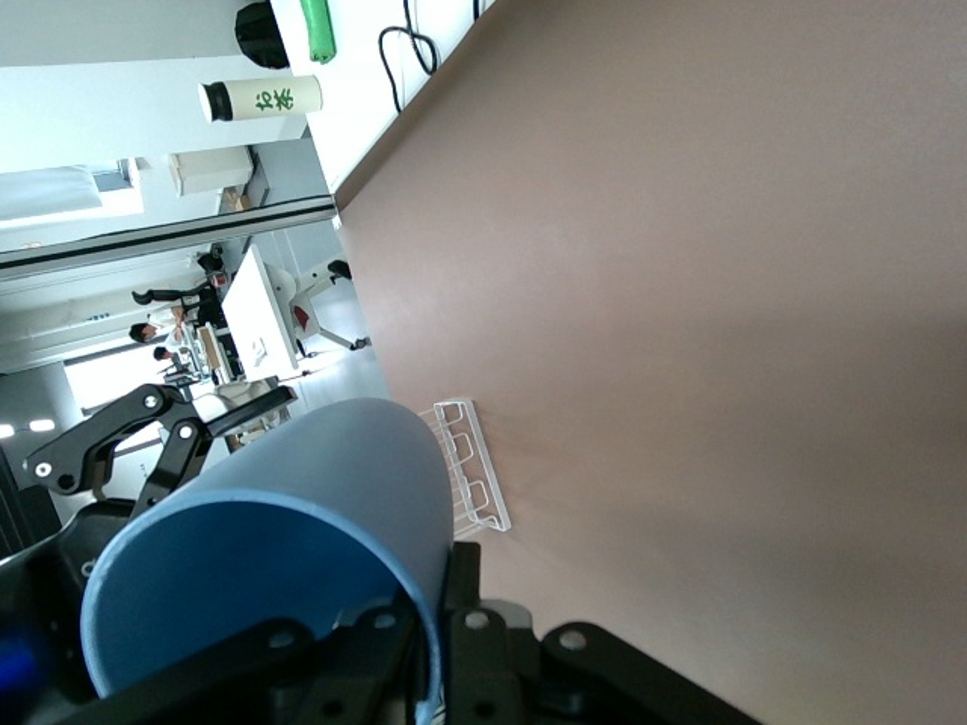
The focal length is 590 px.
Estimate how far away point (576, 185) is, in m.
0.601
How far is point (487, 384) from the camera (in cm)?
90.4
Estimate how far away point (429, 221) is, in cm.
89.6
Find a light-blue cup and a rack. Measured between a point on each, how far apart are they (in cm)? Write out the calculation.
Light-blue cup: at (327, 514), depth ≈ 11.3 cm
Rack: at (451, 419), depth ≈ 105.5 cm
Difference across the image ≈ 7.7 cm
Depth difference = 105.5 - 11.3 = 94.2 cm
Straight-line distance = √(difference across the image² + depth difference²) = √(7.7² + 94.2²) = 94.5 cm
